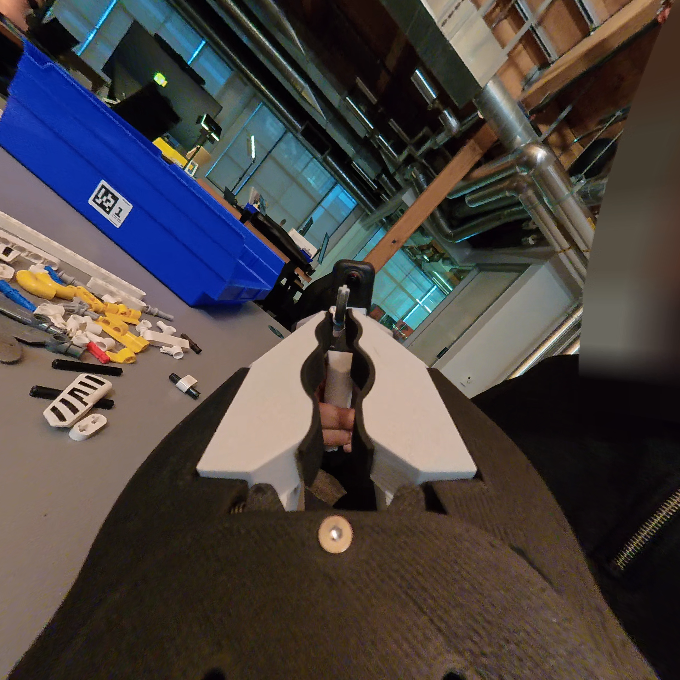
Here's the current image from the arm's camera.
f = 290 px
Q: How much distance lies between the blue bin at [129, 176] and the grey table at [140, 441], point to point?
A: 0.291 m
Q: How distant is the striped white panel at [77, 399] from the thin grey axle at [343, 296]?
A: 0.132 m
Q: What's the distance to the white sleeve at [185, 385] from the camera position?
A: 0.197 m
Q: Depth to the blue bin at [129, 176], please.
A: 0.295 m
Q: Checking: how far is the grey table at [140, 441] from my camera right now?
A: 0.147 m
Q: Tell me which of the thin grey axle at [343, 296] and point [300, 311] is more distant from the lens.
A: point [300, 311]
